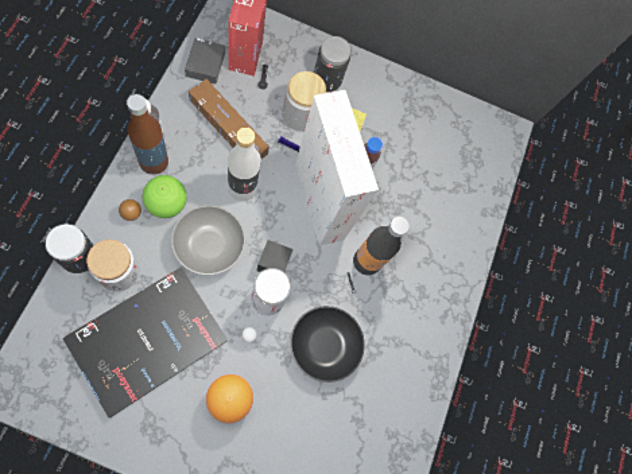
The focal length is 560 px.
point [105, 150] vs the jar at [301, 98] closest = the jar at [301, 98]
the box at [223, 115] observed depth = 115.3 centimeters
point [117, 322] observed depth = 102.2 centimeters
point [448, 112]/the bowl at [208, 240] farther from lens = point [448, 112]
